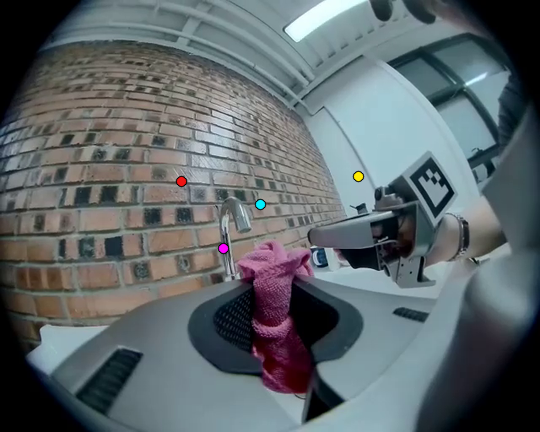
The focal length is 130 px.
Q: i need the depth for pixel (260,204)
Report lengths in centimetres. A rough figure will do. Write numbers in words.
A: forty-nine centimetres
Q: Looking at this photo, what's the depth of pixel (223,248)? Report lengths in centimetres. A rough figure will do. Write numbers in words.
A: twenty-seven centimetres
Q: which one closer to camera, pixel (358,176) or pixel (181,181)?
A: pixel (181,181)
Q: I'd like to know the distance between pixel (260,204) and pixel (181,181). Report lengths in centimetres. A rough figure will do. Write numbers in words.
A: twenty-eight centimetres
